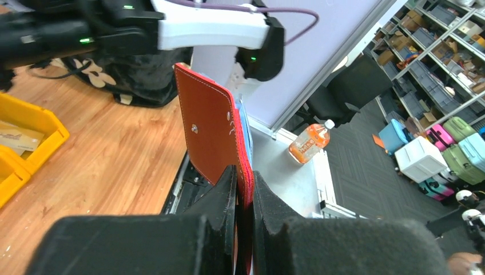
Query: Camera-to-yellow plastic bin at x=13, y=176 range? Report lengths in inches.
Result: 17.4 inches
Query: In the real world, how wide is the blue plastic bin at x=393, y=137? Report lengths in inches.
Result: 16.6 inches
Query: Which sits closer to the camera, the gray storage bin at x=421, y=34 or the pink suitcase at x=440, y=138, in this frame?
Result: the pink suitcase
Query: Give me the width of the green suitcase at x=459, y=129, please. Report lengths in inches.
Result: 14.1 inches
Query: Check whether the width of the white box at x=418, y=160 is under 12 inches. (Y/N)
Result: N
